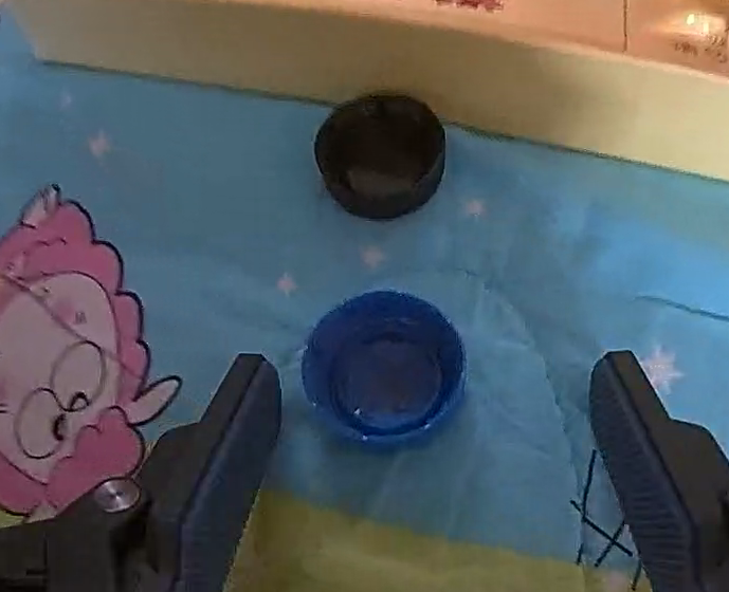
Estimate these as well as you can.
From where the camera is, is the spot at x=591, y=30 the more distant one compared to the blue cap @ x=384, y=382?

yes

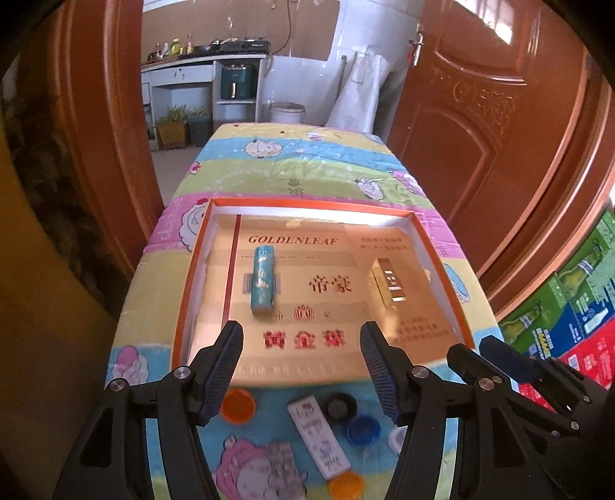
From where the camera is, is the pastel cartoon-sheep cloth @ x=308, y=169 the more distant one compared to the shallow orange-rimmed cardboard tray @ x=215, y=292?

yes

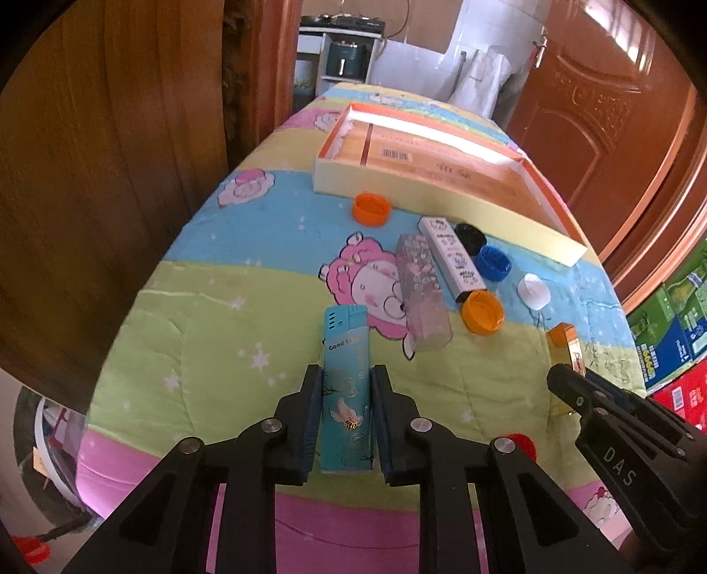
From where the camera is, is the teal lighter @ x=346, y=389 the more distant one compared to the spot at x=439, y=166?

no

